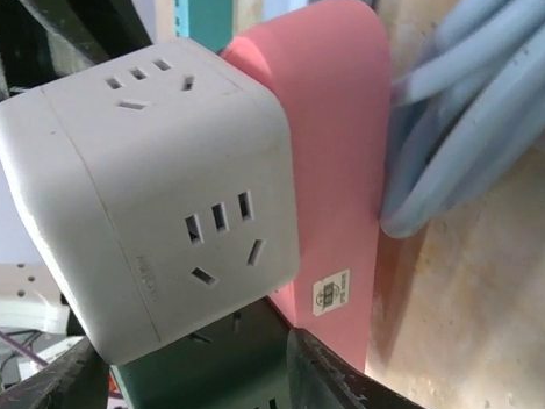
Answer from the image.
Edge to edge, how wide is the white plug at (144, 144) in m? Number only.
0.056
Find the depth of the white plug at (144, 144). Use m. Number only.
0.096
